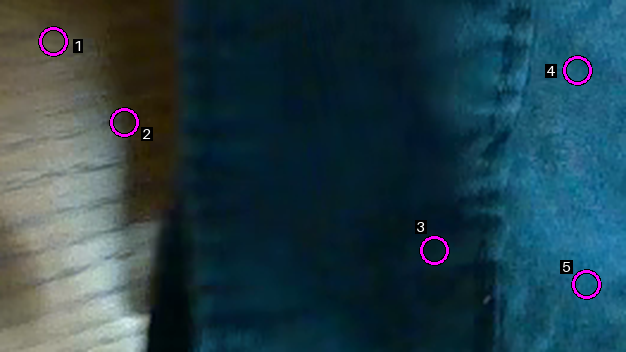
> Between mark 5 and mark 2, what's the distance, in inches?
2.6 inches
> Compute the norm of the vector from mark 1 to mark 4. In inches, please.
2.5 inches
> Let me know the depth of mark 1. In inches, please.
3.6 inches
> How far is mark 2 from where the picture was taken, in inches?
3.8 inches
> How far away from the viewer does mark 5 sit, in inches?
4.3 inches
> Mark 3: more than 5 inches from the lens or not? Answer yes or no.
no
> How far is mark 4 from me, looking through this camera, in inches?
3.7 inches
